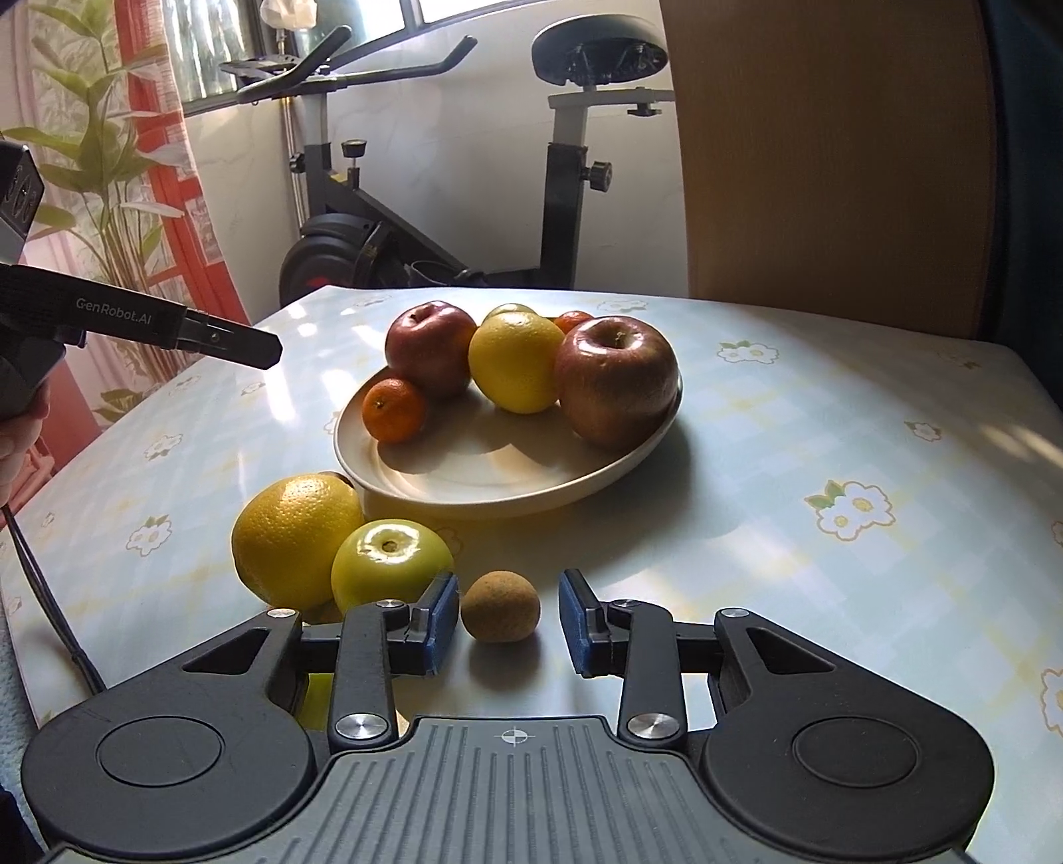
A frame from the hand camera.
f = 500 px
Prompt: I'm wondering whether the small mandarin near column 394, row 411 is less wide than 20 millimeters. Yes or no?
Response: No

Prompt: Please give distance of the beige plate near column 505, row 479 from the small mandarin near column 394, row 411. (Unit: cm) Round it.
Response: Somewhere around 8 centimeters.

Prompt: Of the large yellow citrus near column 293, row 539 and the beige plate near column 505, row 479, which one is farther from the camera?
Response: It would be the beige plate.

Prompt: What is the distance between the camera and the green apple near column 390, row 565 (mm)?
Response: About 167 millimeters from the camera.

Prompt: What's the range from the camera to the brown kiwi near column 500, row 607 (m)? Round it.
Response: I'd estimate 0.16 meters.

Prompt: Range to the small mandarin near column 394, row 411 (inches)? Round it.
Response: Roughly 11 inches.

